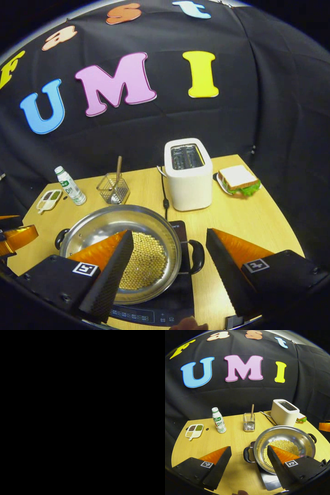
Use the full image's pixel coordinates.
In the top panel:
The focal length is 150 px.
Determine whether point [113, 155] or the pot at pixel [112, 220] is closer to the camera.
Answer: Pretty sure it's the pot at pixel [112, 220].
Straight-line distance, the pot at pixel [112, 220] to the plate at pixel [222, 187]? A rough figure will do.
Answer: Just about 0.38m.
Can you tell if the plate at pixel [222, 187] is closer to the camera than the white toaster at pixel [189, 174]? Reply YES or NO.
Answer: NO.
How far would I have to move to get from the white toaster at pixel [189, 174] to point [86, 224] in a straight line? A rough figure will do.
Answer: Approximately 0.30m.
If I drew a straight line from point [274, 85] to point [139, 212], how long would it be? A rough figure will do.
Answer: Approximately 0.94m.
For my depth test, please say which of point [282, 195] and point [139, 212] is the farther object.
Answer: Point [282, 195] is deeper.
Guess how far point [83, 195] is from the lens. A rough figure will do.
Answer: That's 0.57m.
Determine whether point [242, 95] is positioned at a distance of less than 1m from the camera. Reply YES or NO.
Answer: YES.
